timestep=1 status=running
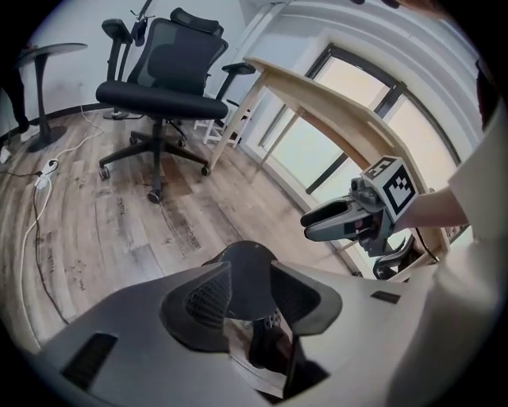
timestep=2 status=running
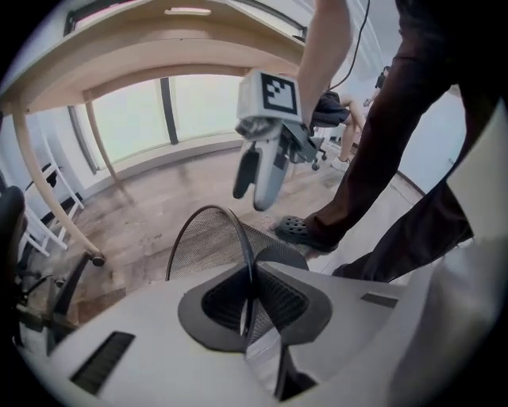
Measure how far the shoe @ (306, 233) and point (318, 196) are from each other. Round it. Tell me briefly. Estimated: 38 cm.
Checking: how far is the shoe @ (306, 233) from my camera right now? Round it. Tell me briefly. Depth: 42 cm.
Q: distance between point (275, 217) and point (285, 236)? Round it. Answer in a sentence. I get 12 cm.
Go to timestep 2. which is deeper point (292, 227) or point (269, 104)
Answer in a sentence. Point (292, 227) lies farther out.
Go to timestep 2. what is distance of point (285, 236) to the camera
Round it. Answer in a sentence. It's roughly 46 cm from the lens.
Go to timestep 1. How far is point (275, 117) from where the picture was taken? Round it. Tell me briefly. Approximately 135 cm.
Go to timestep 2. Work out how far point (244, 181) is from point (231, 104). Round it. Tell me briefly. Estimated: 142 cm.
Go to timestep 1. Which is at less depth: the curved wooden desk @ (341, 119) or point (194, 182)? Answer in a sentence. The curved wooden desk @ (341, 119) is the nearer one.
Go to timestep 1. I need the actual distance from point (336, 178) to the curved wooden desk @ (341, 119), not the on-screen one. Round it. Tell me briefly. About 101 cm apart.
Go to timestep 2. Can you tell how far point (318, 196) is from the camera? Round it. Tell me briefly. 69 cm from the camera.
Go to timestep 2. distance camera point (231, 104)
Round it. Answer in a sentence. It's about 112 cm away.
